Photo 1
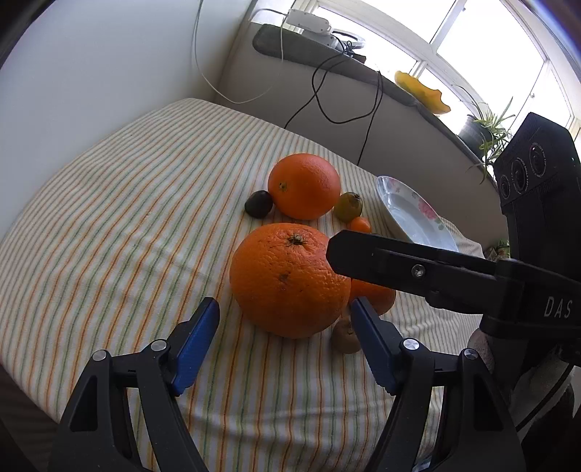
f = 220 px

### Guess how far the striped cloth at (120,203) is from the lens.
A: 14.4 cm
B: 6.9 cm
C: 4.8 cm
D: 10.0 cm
A

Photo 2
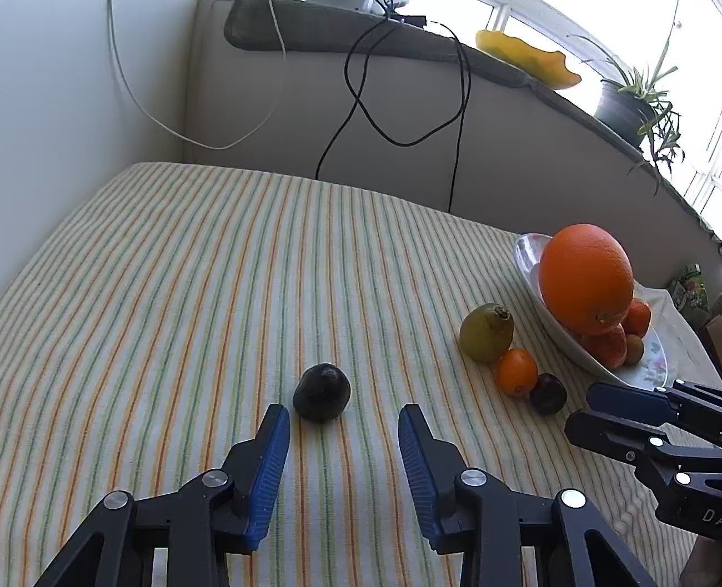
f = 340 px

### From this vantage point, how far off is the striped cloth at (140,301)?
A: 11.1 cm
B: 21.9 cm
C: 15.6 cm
C

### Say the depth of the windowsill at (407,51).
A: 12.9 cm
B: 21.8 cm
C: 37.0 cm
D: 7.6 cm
C

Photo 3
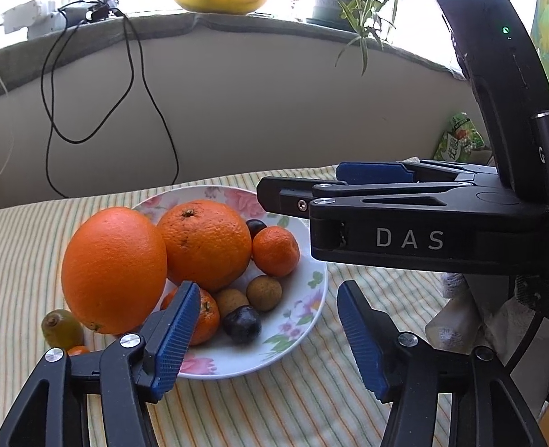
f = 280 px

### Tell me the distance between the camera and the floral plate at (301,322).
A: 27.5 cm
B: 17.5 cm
B

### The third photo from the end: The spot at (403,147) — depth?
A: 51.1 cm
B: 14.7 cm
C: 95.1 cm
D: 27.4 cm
A

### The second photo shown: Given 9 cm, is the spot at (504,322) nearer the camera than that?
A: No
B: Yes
A

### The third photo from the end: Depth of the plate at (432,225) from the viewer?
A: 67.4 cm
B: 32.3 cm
B

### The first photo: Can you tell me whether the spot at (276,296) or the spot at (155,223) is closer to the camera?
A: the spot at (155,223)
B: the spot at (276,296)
B

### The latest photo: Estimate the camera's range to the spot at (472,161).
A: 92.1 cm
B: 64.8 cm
B

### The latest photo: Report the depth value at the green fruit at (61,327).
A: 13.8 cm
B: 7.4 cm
A

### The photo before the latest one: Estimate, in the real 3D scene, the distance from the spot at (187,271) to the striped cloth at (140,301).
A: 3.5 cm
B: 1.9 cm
A

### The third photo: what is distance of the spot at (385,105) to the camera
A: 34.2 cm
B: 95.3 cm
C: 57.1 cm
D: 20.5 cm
C

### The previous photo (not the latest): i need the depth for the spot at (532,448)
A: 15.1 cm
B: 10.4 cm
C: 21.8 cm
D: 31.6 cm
A

